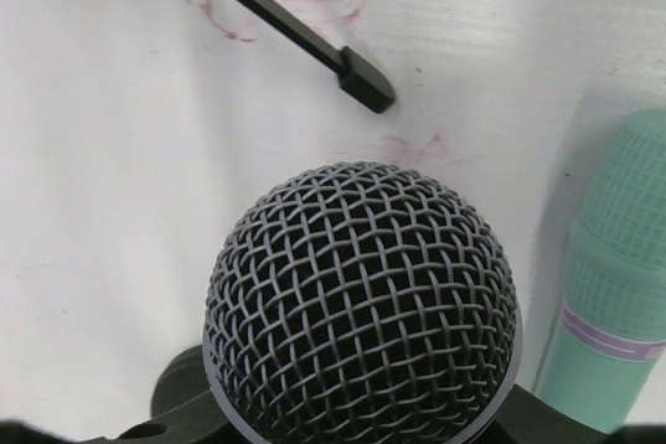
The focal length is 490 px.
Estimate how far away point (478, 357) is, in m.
0.076
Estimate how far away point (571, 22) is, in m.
0.145
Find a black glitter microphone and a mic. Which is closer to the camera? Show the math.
Black glitter microphone: pixel (362, 334), depth: about 7.0 cm
Mic: pixel (657, 226), depth: about 12.8 cm
Comparison: 7.0 < 12.8
Closer to the camera: black glitter microphone
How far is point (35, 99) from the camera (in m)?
0.198
